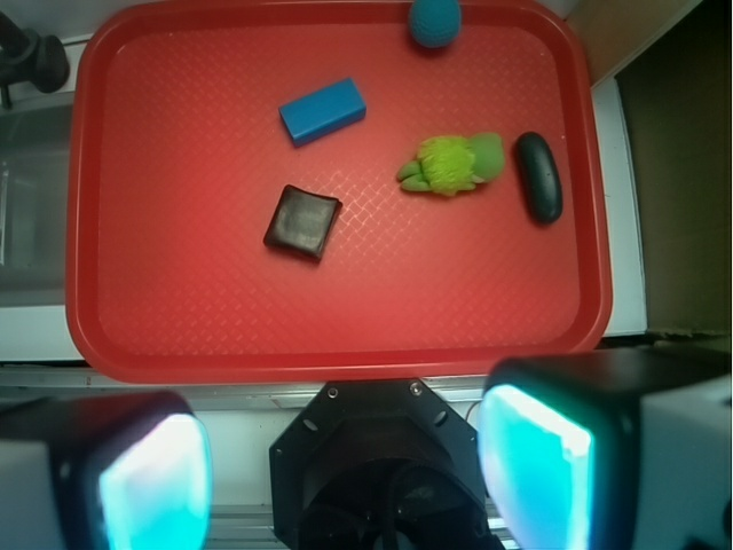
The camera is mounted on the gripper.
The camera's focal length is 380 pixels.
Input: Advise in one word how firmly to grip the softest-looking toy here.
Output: Gently
Input: Estimate the camera's range to the animal at [452, 166]. Answer in cm. Answer in JSON.
Output: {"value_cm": 26.7}
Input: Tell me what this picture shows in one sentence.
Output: It shows a top-down view of a red tray with five small, scattered objects on it, with a robot gripper's glowing fingers in the foreground.
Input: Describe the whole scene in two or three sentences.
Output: A red tray with a textured surface holds a blue rectangular block, a dark brown square item, a green toy figure with a fuzzy-looking body, a dark elongated rounded object and a textured blue ball near the top edge. Below it are black gripper parts with glowing cyan pads on either side. A grey bin or basin is partly visible on the left, and a brown cardboard-like surface is on the right.
